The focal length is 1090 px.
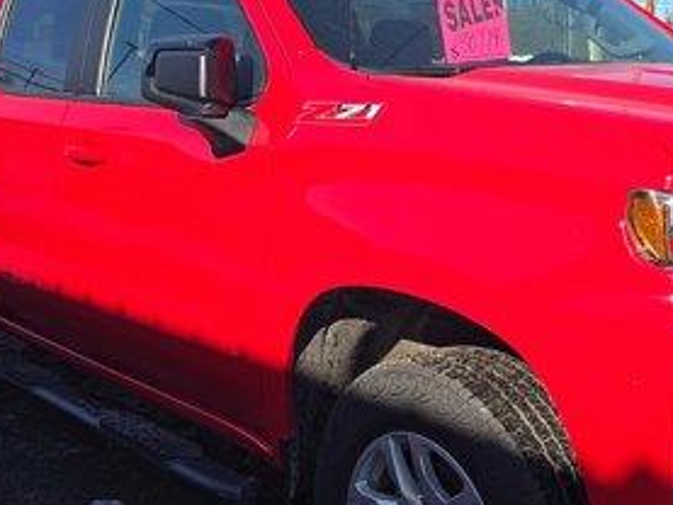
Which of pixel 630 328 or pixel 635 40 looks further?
pixel 635 40

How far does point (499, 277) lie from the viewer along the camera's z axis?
7.23ft

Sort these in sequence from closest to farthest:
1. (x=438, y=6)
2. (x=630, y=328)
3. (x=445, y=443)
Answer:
(x=630, y=328)
(x=445, y=443)
(x=438, y=6)

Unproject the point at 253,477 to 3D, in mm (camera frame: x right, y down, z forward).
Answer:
(-256, 705, 3439)

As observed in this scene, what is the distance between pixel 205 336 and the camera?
322 centimetres

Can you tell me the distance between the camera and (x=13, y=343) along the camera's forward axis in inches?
203

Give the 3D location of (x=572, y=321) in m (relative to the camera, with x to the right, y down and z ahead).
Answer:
(0.45, 0.13, 2.05)

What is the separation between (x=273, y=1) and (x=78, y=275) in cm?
128

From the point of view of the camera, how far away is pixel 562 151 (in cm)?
215

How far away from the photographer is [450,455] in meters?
2.35

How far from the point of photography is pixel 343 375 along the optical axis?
9.24 ft

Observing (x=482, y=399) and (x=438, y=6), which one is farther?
(x=438, y=6)

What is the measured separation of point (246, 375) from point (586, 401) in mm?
1282

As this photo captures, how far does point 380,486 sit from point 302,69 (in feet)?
3.59

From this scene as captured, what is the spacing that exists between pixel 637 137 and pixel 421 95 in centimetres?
63

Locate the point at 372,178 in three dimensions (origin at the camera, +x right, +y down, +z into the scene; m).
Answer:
(0.09, -0.17, 2.57)

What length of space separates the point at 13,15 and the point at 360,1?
2.09 meters

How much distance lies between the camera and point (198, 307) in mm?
3222

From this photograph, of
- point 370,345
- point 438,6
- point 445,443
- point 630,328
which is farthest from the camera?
point 438,6

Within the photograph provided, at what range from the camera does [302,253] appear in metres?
2.77

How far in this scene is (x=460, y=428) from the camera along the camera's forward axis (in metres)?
2.29

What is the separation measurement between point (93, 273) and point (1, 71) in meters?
1.33

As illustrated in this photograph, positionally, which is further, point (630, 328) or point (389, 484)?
point (389, 484)
